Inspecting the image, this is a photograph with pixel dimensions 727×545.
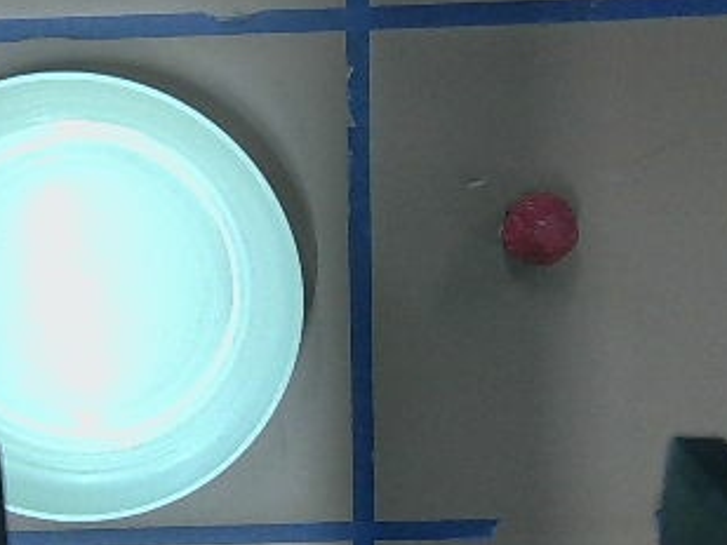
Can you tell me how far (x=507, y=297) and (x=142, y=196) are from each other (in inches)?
6.59

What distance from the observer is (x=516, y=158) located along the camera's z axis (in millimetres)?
484

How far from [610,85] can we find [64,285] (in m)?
0.251

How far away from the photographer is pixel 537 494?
52.7cm

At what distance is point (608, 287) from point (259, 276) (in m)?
0.155

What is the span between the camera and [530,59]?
473 millimetres

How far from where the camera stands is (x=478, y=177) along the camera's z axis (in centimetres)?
48.5

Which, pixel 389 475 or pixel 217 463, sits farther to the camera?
pixel 389 475

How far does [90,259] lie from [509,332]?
0.189 m

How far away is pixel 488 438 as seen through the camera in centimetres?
51.7

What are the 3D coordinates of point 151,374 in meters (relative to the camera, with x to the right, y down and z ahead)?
(-0.094, 0.046, 0.488)

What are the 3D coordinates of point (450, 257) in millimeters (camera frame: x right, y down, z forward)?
(38, -7, 493)

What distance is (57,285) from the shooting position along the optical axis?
0.474m

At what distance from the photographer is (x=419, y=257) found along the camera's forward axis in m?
0.492

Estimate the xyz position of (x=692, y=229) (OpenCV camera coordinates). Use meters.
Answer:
(0.143, -0.020, 0.499)

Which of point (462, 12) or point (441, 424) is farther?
point (441, 424)

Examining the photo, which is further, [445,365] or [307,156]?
[445,365]

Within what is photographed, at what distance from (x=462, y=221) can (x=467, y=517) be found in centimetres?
14.1

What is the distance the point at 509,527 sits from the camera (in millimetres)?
530

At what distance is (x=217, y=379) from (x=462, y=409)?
0.113m

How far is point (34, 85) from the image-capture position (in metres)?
0.439
